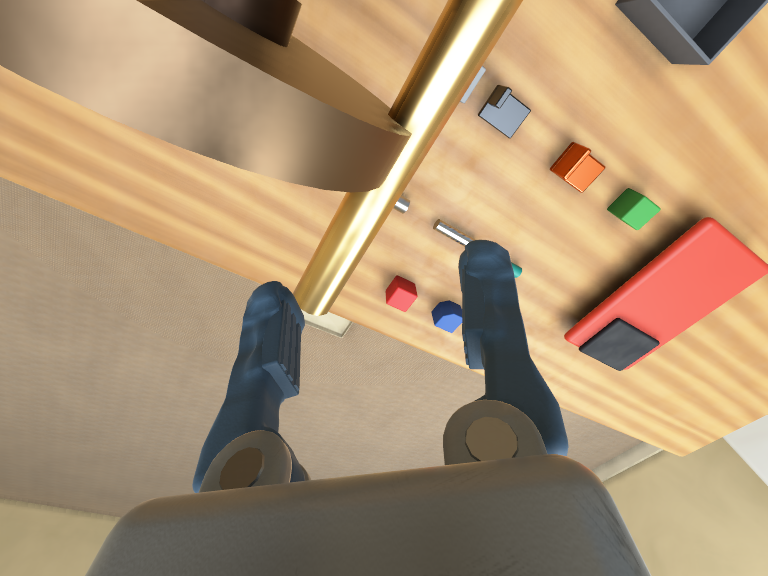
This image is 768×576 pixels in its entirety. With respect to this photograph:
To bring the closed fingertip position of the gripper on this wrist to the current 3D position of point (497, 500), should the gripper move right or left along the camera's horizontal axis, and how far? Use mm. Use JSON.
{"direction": "right", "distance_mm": 17}

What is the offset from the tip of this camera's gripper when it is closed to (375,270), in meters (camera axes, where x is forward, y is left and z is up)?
(0.438, 0.012, 0.029)

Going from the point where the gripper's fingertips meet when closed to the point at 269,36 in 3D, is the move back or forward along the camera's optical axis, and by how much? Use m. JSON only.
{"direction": "forward", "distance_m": 0.031}

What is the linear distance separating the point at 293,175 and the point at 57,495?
12.654 feet

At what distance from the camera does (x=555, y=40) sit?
0.388 meters

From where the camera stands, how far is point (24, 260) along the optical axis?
1395mm

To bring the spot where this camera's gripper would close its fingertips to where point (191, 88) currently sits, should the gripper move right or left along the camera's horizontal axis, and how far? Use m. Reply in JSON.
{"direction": "left", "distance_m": 0.050}

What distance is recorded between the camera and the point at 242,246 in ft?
1.728

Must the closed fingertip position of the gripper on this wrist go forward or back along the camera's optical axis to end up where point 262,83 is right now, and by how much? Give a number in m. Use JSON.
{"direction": "back", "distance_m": 0.027}

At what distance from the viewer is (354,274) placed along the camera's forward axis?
56.4 centimetres

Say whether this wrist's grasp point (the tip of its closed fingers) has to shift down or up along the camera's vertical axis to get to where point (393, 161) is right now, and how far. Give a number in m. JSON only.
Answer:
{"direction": "up", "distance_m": 0.065}

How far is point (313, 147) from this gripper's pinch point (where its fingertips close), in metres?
0.055

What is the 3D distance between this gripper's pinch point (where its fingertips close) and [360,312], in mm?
494

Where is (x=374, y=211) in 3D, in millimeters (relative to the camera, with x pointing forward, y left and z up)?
(207, 6, 48)

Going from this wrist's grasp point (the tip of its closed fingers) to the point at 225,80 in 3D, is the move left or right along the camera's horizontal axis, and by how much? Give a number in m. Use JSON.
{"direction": "left", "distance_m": 0.041}

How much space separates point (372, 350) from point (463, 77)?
1668 mm

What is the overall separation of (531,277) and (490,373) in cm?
55.9

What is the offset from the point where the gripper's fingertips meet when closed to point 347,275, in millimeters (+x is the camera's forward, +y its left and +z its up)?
(116, 24, 9)

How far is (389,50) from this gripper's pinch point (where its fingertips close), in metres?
0.384

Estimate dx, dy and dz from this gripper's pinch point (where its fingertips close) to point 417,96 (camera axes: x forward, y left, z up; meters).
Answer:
(0.050, -0.020, 0.100)
